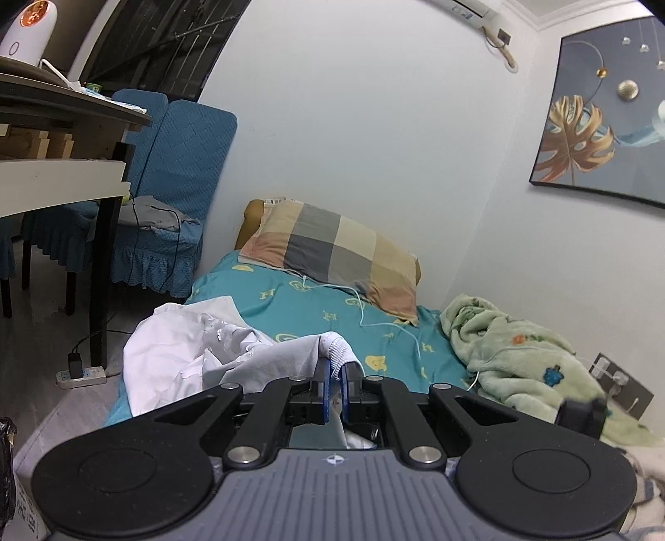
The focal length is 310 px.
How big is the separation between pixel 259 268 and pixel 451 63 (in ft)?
4.725

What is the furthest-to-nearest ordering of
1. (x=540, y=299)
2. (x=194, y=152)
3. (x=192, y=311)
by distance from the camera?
(x=194, y=152), (x=540, y=299), (x=192, y=311)

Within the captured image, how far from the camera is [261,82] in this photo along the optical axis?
1.196 m

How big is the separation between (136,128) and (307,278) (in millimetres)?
758

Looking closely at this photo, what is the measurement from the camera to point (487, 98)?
132.5cm

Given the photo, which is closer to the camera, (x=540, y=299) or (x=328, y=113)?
(x=540, y=299)

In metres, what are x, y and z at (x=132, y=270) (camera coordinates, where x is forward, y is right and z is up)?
(0.942, -0.728, 0.069)

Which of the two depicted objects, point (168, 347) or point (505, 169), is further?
point (505, 169)

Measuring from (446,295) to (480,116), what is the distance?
3.346 feet

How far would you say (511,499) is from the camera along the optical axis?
41 mm

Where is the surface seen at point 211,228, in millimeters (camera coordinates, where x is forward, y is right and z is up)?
(1391, -597, 291)

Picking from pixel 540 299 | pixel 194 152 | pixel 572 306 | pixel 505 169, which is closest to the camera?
pixel 572 306

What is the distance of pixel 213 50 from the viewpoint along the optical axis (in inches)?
44.68

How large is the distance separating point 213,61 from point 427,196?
4.279 feet

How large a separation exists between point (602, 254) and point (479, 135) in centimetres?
94.6

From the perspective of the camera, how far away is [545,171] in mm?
1081

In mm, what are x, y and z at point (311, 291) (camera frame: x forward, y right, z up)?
(1003, -79, -5)

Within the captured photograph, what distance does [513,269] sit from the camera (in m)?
1.216

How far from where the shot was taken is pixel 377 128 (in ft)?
4.378

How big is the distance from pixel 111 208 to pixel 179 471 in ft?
2.739

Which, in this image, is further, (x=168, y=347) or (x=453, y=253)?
(x=453, y=253)

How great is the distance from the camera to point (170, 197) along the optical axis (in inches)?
48.21

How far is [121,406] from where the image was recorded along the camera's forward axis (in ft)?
1.106
